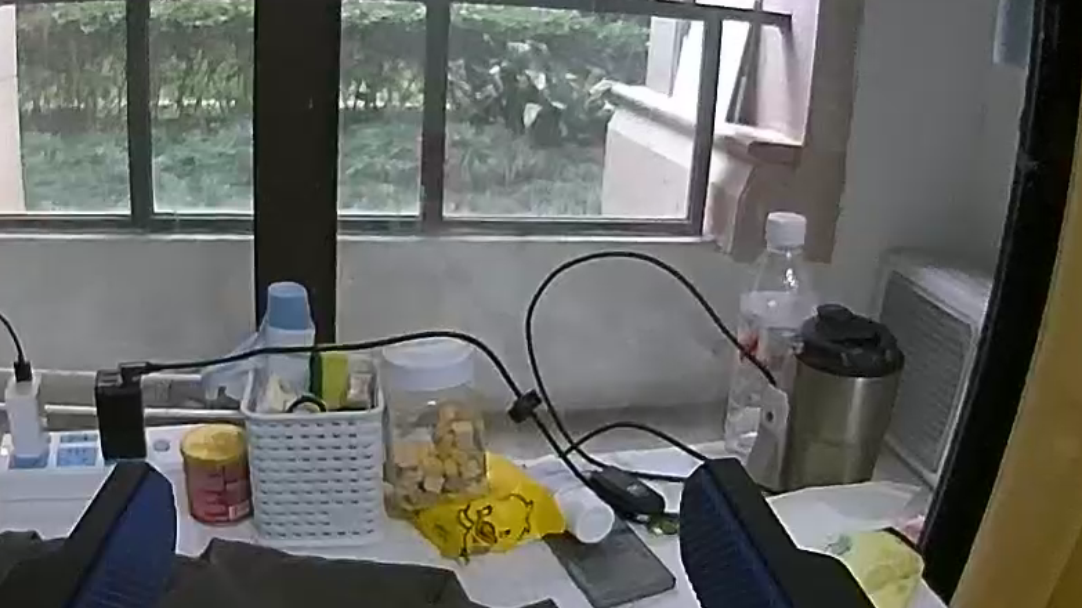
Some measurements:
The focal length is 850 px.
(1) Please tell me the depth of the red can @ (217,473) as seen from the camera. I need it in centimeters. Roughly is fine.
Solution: 60 cm
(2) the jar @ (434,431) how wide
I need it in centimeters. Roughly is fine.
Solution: 7 cm
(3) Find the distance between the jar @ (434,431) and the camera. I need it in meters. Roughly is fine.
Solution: 0.58 m
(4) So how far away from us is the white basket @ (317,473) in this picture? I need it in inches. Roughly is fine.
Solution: 22 in
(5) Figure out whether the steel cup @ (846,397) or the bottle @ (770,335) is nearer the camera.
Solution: the steel cup
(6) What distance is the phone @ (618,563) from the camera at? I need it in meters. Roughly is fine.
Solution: 0.56 m
